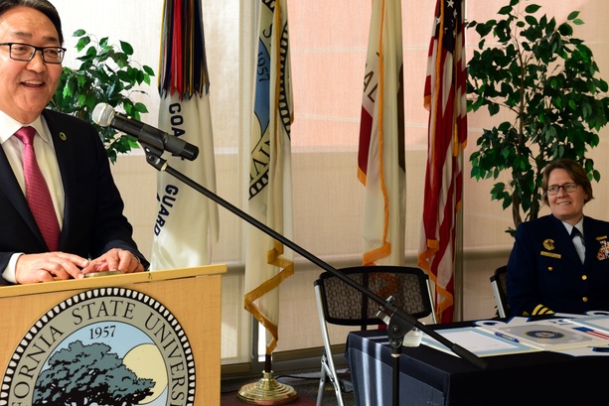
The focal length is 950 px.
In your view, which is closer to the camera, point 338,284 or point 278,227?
point 338,284

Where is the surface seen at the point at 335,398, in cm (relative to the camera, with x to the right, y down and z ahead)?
(16, 105, 508)

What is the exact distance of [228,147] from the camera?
5.28 meters

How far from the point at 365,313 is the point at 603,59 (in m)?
3.26

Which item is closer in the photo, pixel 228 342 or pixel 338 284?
pixel 338 284

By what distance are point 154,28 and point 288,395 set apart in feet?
6.81

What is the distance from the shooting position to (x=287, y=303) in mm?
5567

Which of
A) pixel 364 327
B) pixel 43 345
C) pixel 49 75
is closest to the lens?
pixel 43 345

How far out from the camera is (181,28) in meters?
4.43

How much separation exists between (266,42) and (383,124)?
0.78 meters

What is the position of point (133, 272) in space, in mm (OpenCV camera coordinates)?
(-336, 137, 1858)

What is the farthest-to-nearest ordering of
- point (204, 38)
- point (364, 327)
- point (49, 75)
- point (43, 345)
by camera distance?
point (204, 38), point (364, 327), point (49, 75), point (43, 345)

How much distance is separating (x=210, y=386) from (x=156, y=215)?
2995mm

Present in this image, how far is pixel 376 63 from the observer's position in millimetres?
5050

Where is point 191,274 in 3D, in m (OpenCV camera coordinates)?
(-0.22, 0.14, 1.84)

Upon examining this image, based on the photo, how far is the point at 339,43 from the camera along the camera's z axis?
5498 mm

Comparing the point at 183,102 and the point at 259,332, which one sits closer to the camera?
the point at 183,102

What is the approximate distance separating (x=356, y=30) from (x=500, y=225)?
5.21 ft

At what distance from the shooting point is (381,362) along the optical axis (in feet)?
9.81

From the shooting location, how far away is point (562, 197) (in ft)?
13.2

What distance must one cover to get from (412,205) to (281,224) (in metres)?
1.25

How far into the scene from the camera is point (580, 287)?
13.1 ft

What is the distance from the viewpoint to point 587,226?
4092mm
